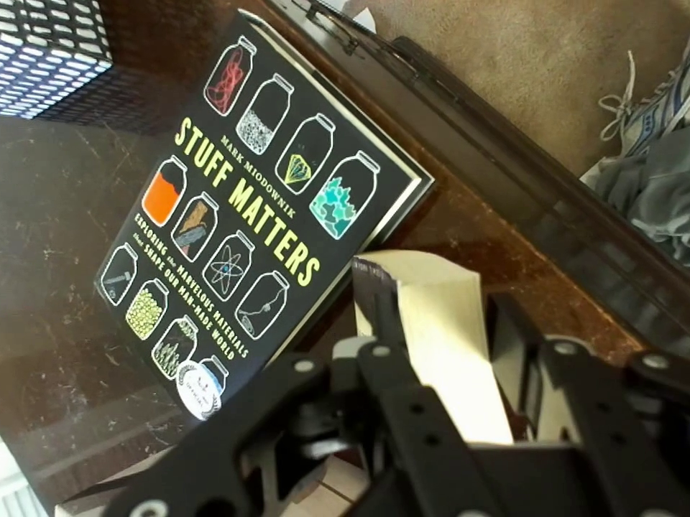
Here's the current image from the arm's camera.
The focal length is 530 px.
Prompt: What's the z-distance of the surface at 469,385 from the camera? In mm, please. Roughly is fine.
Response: 160 mm

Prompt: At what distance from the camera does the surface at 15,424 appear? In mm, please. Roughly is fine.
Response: 511 mm

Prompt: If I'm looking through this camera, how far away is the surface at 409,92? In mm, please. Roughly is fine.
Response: 600 mm

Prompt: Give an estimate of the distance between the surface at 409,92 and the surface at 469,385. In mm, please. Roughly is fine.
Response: 496 mm

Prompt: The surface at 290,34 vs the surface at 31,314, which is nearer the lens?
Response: The surface at 290,34

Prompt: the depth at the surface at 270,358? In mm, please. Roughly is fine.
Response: 311 mm

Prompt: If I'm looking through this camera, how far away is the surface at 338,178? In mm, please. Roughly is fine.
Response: 272 mm

